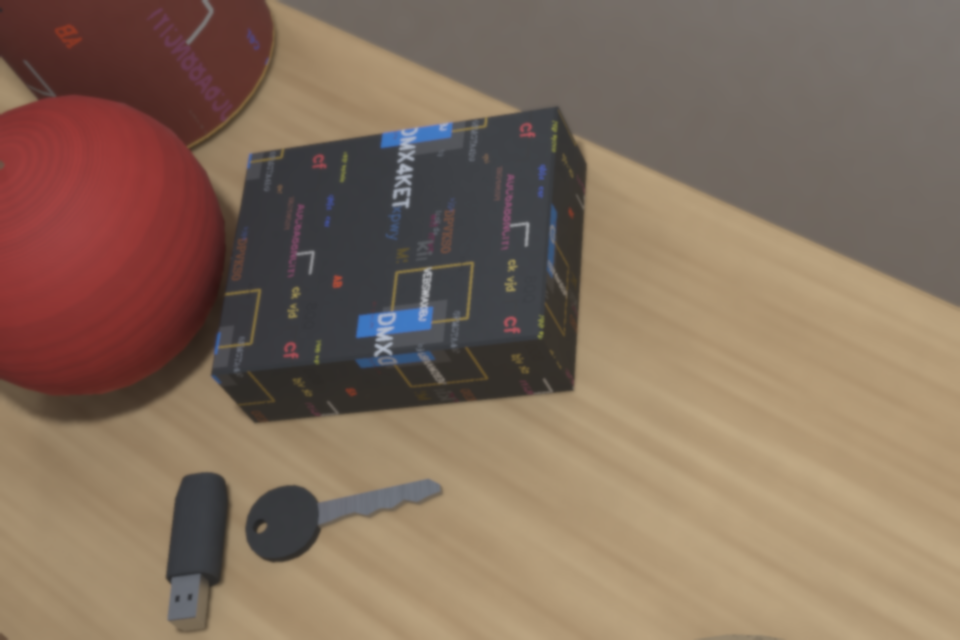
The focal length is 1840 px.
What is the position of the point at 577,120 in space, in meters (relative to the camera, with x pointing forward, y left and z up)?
(0.918, -0.049, 0.100)

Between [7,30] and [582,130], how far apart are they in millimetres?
455

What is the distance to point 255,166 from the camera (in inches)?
19.87

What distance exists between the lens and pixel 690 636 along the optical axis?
0.421 meters

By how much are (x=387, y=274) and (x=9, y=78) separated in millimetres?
198

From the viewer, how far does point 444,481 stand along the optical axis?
46.5 cm

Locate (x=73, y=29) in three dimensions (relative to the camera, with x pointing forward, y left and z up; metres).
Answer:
(0.505, 0.112, 0.080)

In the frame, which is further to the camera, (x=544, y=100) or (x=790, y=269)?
(x=544, y=100)

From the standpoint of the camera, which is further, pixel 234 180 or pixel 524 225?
pixel 234 180

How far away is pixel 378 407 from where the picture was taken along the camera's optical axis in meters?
0.480

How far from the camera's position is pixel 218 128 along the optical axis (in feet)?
1.809

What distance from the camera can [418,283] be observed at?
0.464 metres

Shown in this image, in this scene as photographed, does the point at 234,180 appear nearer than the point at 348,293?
No

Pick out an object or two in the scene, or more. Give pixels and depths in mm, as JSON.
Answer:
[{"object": "box", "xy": [406, 270], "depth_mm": 468}]

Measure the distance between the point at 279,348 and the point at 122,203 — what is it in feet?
0.177

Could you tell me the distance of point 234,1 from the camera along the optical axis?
0.540 meters

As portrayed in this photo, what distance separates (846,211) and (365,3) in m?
0.303

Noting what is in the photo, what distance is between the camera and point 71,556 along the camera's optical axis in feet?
1.615
